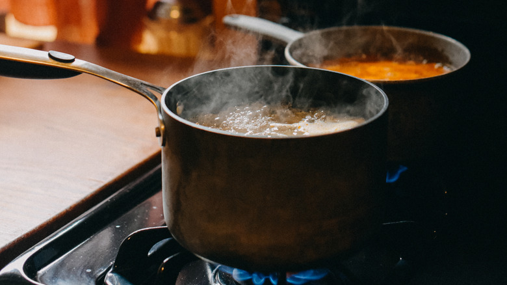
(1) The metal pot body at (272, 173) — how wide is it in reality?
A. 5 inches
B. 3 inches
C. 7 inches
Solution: C.
